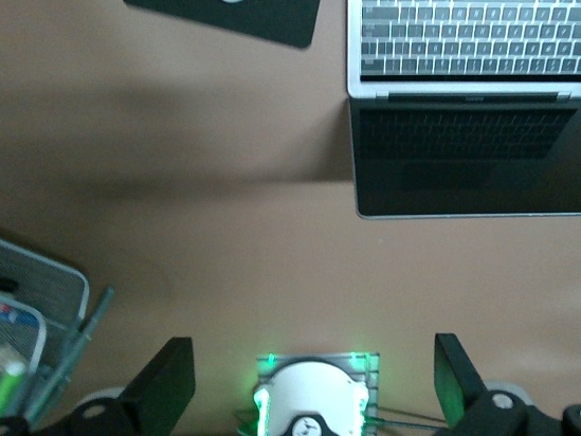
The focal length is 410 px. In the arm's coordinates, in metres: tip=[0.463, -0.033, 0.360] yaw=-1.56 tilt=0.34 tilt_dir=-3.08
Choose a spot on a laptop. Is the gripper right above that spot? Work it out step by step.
Laptop: at (480, 31)
Spot straight below the gripper: (326, 114)
Error right in the image ≈ 0.176 m
Error up in the image ≈ 0.092 m
Image right, in the arm's axes = (cos(yaw), sin(yaw)) = (cos(-1.56), sin(-1.56)) = (0.011, -1.000)
Image up, in the arm's axes = (-sin(yaw), cos(yaw)) = (1.000, 0.011)
Move = error right · image right + error up · image up = 0.176 · (0.011, -1.000) + 0.092 · (1.000, 0.011) = (0.094, -0.175) m
Target = tip + move = (0.463, -0.033) + (0.094, -0.175) = (0.557, -0.208) m
Length of the move = √(0.094² + (-0.175)²) = 0.199 m
Lined up (within 0.02 m)? 0.199 ≥ 0.02, so no
